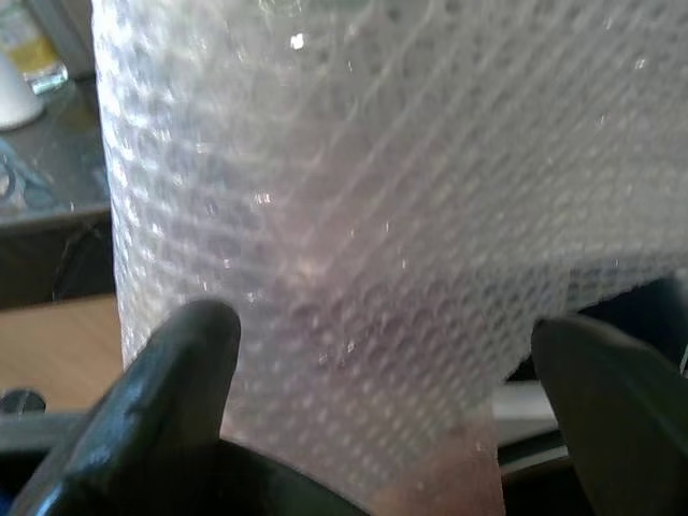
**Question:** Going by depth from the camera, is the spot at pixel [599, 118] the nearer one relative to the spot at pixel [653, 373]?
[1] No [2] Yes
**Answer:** 1

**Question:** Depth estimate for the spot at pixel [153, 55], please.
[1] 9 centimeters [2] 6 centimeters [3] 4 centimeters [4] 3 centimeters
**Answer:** 1

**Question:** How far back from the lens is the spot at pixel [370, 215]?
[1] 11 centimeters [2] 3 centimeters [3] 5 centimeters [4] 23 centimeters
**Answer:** 1

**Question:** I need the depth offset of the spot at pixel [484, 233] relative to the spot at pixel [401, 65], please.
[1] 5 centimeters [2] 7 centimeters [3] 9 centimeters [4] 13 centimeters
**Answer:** 1

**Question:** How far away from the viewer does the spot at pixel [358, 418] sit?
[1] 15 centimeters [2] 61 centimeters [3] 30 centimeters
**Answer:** 1

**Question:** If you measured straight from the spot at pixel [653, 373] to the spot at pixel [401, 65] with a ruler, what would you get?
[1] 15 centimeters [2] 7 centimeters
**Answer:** 2

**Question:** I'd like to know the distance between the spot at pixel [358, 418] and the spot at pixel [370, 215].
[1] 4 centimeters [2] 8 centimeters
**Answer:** 2

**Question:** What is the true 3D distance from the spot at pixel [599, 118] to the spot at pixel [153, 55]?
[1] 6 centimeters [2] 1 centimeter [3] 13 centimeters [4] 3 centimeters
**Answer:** 3

